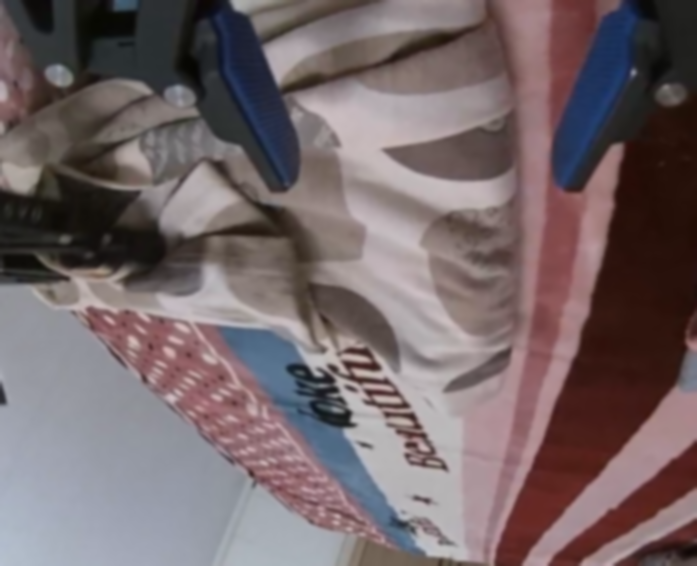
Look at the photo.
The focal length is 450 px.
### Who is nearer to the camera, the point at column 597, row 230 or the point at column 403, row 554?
the point at column 597, row 230

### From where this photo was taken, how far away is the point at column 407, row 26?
124 mm

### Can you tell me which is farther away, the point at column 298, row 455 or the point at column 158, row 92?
the point at column 298, row 455

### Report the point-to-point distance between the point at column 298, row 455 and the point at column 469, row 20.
672 mm

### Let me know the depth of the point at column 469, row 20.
123 mm

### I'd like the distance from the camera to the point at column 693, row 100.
118 mm

